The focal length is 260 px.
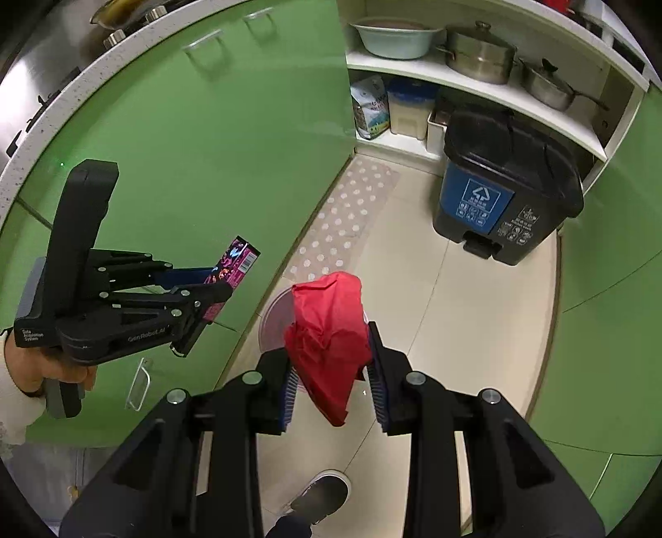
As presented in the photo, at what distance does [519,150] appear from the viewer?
0.457 metres

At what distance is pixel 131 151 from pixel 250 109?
255 mm

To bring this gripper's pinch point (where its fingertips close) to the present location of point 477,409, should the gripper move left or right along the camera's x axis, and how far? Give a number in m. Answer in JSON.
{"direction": "right", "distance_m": 0.044}

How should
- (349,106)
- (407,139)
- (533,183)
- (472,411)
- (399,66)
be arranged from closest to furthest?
1. (472,411)
2. (533,183)
3. (399,66)
4. (349,106)
5. (407,139)

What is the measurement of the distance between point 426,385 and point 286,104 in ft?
1.999

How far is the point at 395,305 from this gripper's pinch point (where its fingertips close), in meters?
0.644

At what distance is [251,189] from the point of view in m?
0.528

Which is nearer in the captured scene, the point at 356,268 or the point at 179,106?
the point at 179,106

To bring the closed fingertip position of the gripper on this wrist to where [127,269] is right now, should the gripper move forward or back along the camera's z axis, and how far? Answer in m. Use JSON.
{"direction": "forward", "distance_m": 0.026}

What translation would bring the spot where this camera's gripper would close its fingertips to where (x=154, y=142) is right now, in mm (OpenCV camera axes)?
(-259, -219, 140)

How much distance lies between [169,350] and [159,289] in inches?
6.42

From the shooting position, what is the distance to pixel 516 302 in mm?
669

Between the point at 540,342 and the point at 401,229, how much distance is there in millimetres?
633

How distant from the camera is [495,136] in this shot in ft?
1.597

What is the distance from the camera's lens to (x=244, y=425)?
0.054 meters

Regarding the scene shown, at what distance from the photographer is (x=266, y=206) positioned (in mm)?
603

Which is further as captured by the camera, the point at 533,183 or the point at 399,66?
the point at 399,66

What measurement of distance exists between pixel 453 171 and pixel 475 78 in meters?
0.378

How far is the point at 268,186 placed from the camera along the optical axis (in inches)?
22.76

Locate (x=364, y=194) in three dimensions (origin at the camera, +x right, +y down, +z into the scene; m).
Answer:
(0.123, -0.277, 0.923)

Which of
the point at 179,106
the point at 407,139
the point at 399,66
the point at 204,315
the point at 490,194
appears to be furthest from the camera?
the point at 407,139

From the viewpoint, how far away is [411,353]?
2.214 ft

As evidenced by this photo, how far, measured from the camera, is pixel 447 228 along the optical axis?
0.760 metres

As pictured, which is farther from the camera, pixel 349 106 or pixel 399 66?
pixel 349 106

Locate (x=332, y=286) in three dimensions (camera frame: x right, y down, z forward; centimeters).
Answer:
(0.0, 0.8, 10.6)

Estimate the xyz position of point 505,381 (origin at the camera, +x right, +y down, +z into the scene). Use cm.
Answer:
(52.5, 34.4, 57.8)

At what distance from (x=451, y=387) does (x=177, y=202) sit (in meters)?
0.792
